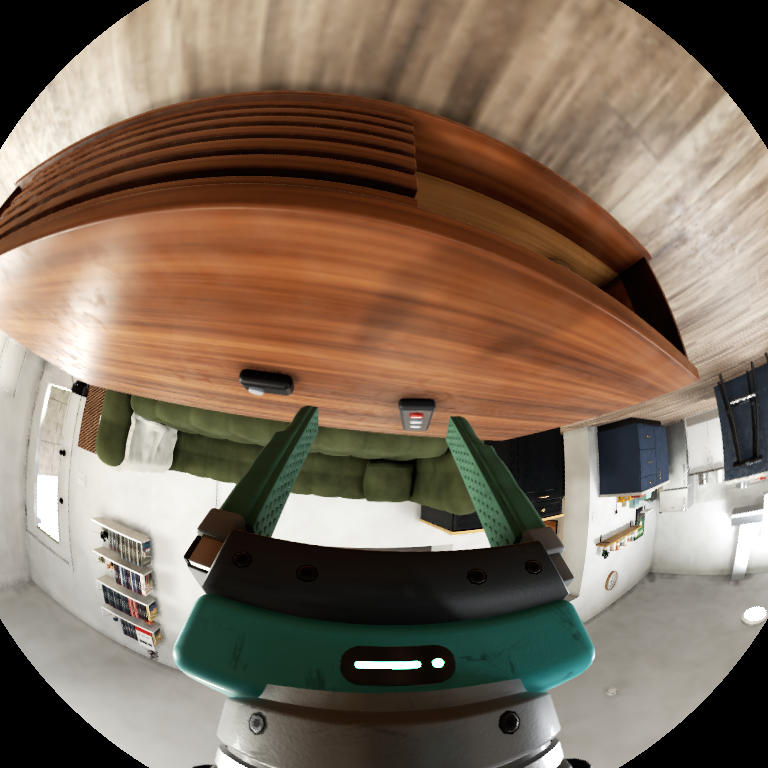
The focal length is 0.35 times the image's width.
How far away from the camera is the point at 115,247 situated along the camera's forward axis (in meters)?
0.085

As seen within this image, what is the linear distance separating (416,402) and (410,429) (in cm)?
14.1

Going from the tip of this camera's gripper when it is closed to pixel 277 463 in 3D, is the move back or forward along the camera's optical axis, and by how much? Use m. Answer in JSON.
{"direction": "back", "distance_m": 0.066}

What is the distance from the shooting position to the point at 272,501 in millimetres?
85

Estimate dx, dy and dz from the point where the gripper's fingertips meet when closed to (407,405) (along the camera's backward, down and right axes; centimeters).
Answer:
(-15.4, 0.1, 2.8)

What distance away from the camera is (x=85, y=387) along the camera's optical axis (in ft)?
4.049

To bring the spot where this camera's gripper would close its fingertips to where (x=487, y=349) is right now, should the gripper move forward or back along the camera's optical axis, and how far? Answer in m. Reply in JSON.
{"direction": "forward", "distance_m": 0.028}

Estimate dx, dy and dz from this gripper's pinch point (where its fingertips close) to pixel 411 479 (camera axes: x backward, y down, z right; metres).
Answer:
(-1.422, 0.560, 0.169)

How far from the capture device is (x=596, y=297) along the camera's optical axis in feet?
0.411

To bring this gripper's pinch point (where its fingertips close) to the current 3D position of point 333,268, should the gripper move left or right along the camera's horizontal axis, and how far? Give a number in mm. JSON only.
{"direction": "left", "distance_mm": 24}

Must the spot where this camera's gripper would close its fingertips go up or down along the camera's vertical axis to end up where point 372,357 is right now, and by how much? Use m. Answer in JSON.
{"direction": "up", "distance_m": 0.047}

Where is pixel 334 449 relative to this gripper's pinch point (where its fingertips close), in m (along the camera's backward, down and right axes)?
(-0.974, 0.259, -0.214)

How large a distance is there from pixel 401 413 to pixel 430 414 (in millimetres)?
37

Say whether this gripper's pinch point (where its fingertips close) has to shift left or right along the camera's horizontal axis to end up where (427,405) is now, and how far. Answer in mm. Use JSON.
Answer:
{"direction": "right", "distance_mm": 52}

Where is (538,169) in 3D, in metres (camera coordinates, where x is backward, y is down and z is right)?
(-0.209, -0.250, 0.180)

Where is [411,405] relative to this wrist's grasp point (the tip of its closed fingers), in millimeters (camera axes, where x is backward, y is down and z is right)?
(-154, 1, 33)

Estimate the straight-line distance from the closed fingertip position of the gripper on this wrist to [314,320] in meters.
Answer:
0.080

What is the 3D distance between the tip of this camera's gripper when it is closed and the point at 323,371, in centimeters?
11.6

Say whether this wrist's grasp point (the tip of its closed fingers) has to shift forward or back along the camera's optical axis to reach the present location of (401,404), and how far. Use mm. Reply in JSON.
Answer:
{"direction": "forward", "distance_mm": 156}
